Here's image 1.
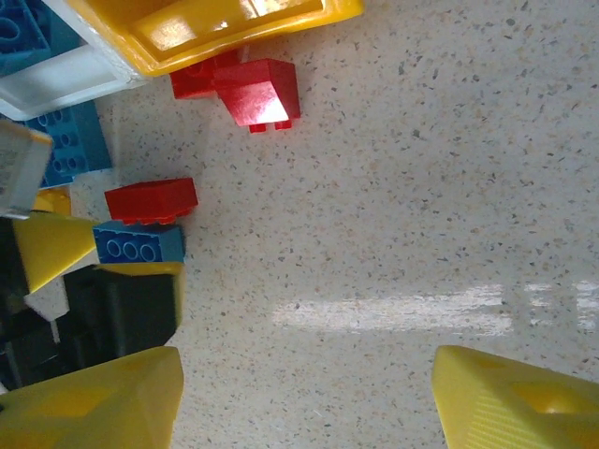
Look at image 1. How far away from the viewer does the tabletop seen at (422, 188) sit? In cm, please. Close to 19.0 centimeters.
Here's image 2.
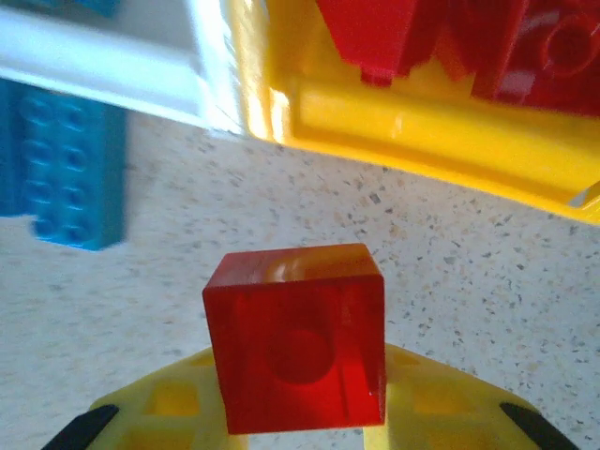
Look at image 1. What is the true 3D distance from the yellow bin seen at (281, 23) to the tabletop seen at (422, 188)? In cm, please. I'd say 10.4 centimeters.
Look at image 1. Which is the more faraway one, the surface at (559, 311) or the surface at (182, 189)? That would be the surface at (182, 189).
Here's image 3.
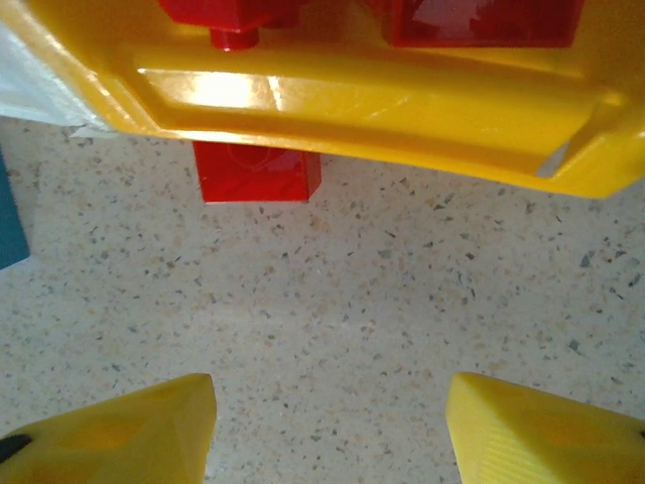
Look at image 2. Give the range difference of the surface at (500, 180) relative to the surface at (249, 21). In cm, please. That's about 2.6 centimeters.
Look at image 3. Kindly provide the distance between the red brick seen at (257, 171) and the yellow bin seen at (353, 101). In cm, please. Roughly 3.9 centimeters in a straight line.
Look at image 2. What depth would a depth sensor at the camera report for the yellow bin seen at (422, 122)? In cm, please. About 10.1 centimeters.
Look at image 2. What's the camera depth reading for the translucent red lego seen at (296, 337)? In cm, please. Maybe 6.9 centimeters.
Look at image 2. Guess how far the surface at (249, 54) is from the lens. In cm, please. Roughly 9.3 centimeters from the viewpoint.
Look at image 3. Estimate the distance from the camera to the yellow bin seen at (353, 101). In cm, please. It's about 7.7 centimeters away.
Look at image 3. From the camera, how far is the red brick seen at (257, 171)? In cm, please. I'd estimate 10.6 centimeters.
